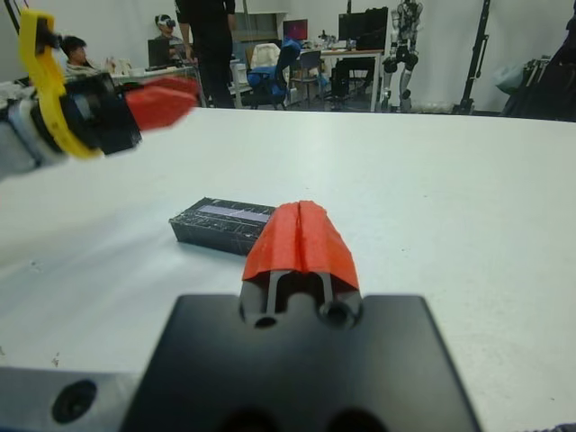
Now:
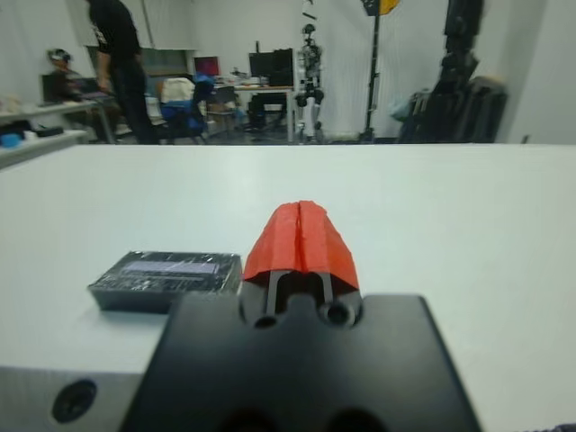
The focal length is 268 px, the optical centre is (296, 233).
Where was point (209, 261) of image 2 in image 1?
[264, 212]
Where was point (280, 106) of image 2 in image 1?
[366, 72]
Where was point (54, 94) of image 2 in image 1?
[158, 58]
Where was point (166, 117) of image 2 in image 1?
[251, 84]
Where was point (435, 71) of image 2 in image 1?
[560, 35]
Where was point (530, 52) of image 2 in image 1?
out of view
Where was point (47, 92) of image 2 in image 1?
[152, 56]
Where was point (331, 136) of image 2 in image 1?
[420, 107]
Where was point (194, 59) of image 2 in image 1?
[284, 23]
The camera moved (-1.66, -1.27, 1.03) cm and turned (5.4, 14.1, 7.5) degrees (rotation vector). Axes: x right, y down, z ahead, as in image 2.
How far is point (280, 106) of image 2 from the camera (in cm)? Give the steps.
Same point in image 1: (366, 72)
Lens distortion: small
Corrected for the turn = (366, 72) rotated by (-5.4, -14.1, -7.5) degrees = (279, 105)
Shift in x = 279 - 280 = -1 px, too small to triangulate
Depth by eye: about 337.6 cm
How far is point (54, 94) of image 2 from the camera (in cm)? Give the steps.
Same point in image 1: (158, 58)
Lens distortion: too large to triangulate
Depth by eye: about 269.8 cm
